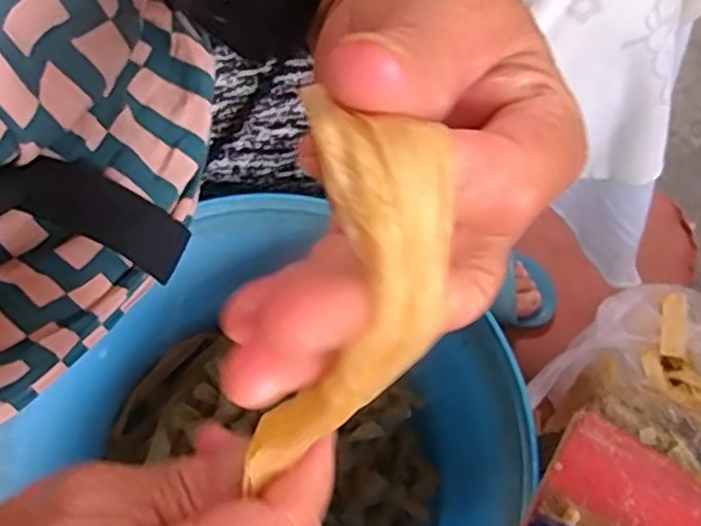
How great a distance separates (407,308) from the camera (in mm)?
136

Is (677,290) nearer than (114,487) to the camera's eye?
No

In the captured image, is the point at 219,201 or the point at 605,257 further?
the point at 605,257

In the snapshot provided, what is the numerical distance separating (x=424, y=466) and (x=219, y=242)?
0.284 metres

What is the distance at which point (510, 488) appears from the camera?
16.09 inches

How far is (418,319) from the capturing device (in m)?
0.139

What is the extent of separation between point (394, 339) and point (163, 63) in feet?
0.882

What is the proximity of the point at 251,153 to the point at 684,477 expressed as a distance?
0.942 ft

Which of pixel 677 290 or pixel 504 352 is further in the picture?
pixel 677 290

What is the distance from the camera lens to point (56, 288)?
323mm

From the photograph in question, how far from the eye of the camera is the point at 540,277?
76.2 centimetres

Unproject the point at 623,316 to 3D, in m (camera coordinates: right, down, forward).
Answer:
(0.275, 0.054, 0.707)

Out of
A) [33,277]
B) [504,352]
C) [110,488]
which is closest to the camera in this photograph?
[110,488]

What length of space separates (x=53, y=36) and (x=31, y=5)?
1.5cm

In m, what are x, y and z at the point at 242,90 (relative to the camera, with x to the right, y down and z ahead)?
(-0.063, -0.101, 0.411)

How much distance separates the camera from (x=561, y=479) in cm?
29.4

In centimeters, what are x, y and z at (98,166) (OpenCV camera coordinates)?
(-11.7, -4.5, 32.6)

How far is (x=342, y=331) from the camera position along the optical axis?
132 mm

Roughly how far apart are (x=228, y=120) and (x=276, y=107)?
0.033 metres

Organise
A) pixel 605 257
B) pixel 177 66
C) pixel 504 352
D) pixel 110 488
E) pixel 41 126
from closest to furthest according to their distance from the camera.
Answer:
pixel 110 488
pixel 41 126
pixel 177 66
pixel 504 352
pixel 605 257

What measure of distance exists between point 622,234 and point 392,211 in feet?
1.358

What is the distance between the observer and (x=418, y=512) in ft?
1.981

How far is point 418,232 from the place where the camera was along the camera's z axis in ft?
0.439
